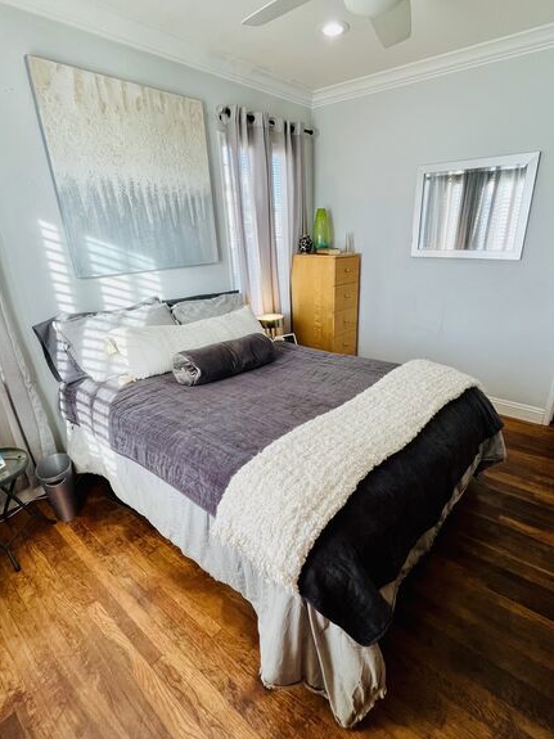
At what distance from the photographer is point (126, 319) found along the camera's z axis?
7.54ft

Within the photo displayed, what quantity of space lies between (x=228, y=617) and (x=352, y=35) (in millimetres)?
3222

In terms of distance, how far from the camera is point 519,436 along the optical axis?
8.66 feet

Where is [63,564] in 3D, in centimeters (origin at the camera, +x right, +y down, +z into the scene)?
(-99, 92, 183)

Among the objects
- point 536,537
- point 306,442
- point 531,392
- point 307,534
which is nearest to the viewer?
point 307,534

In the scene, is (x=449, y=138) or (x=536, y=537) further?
(x=449, y=138)

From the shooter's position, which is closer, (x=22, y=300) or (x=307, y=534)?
(x=307, y=534)

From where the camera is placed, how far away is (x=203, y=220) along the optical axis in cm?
283

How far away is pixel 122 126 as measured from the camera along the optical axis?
2.35 metres

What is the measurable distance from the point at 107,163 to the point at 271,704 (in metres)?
2.72

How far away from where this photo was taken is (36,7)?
6.52ft

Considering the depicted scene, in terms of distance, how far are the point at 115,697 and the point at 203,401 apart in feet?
3.60

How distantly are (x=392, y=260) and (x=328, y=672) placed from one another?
120 inches

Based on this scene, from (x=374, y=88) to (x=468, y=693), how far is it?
12.6 ft

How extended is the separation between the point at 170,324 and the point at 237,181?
1.32 meters

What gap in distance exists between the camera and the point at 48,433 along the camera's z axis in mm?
2241

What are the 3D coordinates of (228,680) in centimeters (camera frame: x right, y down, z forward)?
(-16, 107, 128)

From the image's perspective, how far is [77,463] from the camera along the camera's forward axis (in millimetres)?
2241

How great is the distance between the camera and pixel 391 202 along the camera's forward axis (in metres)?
3.25

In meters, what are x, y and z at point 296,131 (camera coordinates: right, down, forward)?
(0.18, -2.03, 3.32)

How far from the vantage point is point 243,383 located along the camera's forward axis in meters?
2.02

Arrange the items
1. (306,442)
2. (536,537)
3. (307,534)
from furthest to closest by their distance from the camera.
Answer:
(536,537), (306,442), (307,534)

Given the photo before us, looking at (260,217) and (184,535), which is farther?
(260,217)
